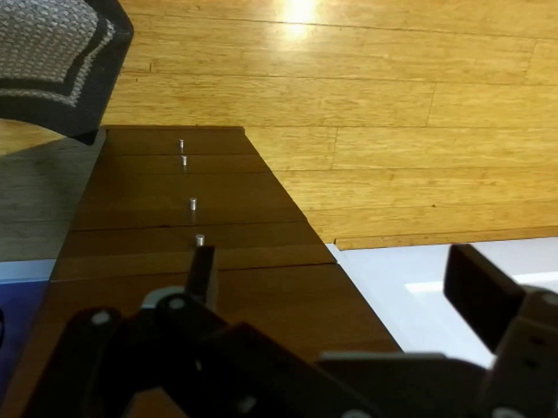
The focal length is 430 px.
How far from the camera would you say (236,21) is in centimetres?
103.3

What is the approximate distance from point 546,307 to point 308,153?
111.3 cm

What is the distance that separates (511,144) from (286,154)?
72.8cm

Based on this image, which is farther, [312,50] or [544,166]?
[544,166]

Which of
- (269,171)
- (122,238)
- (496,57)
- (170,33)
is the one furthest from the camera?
(496,57)

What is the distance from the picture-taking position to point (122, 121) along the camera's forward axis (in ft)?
3.486

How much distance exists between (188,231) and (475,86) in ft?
3.437

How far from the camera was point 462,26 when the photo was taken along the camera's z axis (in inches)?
46.94

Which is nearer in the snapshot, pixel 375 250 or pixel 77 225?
pixel 77 225

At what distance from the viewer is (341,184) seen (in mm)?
1281

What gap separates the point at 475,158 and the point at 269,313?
115.5 centimetres

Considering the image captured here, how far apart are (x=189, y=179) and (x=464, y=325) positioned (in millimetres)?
796

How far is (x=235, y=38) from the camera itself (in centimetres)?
104.7

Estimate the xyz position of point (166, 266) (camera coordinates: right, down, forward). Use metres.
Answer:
(-0.133, 0.068, 0.495)

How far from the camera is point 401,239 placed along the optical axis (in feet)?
4.661

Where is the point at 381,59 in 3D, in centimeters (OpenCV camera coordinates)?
(27.2, -40.0, 116.5)

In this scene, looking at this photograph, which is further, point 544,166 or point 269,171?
point 544,166

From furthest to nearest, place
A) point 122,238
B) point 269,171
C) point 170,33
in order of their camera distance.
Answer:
point 170,33 > point 269,171 > point 122,238

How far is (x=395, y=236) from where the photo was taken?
55.48 inches

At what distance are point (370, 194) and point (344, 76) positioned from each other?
0.364 meters

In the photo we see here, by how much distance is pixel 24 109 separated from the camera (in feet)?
3.172

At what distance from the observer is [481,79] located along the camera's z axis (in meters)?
1.269

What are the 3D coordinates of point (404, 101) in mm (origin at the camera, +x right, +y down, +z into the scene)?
(350, -303, 1230)
